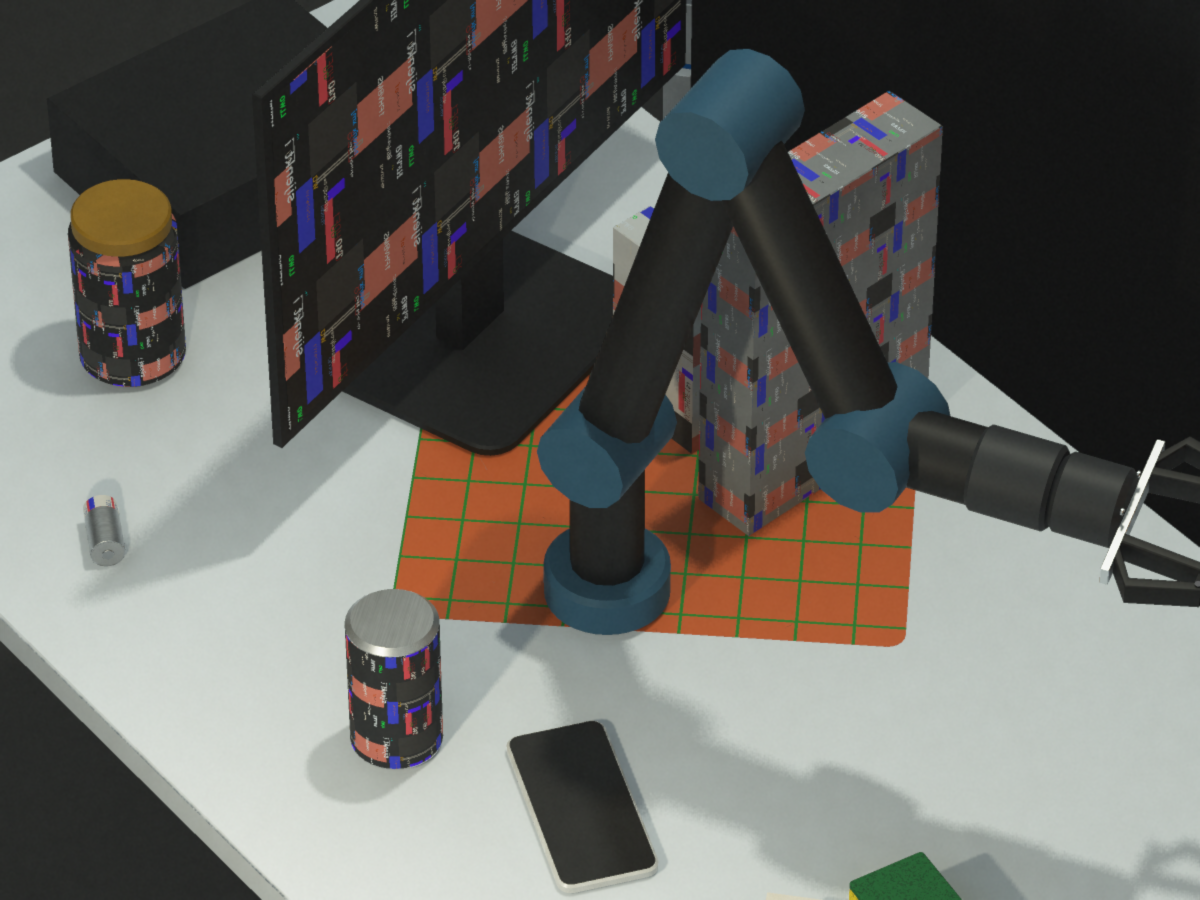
What depth does the camera see the battery at <104, 530> at? Roughly is fine. Don't use digits. -> Three hundred eighty-three centimetres.
Measure how far pixel <1138, 99> and the battery at <104, 530> are from each other. Roughly is fine. Don't use digits. -> Ninety-three centimetres.
Along the viewing direction, how far away is pixel <602, 866>? Roughly is fine. Don't use digits. -> Three hundred sixty-two centimetres.
How far does the camera sit from the phone at <582, 807>? Roughly is fine. Don't use digits. -> Three hundred sixty-six centimetres.
